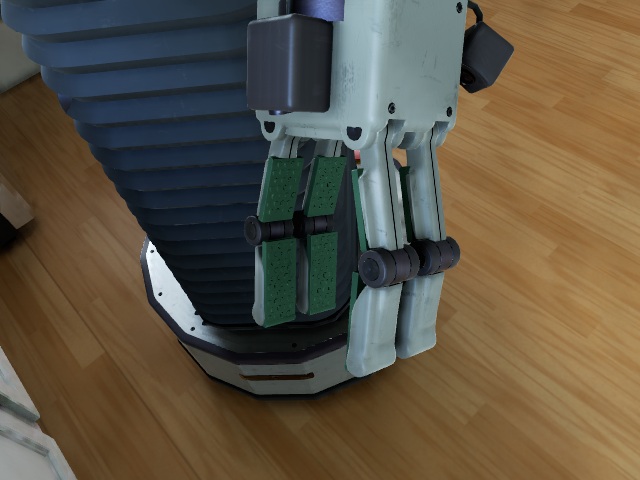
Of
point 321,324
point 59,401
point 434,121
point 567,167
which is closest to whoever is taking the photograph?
point 434,121

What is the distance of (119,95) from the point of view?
551 mm

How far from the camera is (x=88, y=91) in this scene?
21.56 inches

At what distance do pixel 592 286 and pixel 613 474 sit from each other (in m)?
0.402

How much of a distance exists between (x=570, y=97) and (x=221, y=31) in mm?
1373

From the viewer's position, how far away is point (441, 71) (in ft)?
0.728

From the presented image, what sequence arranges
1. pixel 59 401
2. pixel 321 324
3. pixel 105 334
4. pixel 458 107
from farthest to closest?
pixel 458 107 → pixel 105 334 → pixel 59 401 → pixel 321 324

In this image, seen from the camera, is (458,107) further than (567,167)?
Yes

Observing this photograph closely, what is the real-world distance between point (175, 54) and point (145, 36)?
3.2cm

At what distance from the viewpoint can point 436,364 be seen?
3.748 ft

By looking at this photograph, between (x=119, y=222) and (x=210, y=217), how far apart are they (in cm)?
91.9

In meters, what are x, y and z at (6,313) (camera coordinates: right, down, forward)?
(-0.814, 0.191, 1.387)

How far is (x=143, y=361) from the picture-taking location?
124.6 cm

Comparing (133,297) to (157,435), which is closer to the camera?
(157,435)

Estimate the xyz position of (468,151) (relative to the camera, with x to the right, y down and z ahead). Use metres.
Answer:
(0.416, -0.248, 1.497)

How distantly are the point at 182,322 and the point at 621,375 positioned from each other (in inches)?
34.38

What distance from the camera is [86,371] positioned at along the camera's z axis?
49.29 inches

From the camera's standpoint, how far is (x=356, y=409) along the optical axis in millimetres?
1109

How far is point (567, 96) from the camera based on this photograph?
157.3 centimetres

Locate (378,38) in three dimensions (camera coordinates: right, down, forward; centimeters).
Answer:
(2.2, -7.4, 19.7)

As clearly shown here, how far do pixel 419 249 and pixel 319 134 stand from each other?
66 millimetres

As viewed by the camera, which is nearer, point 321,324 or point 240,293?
point 240,293

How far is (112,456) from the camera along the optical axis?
1.122 meters
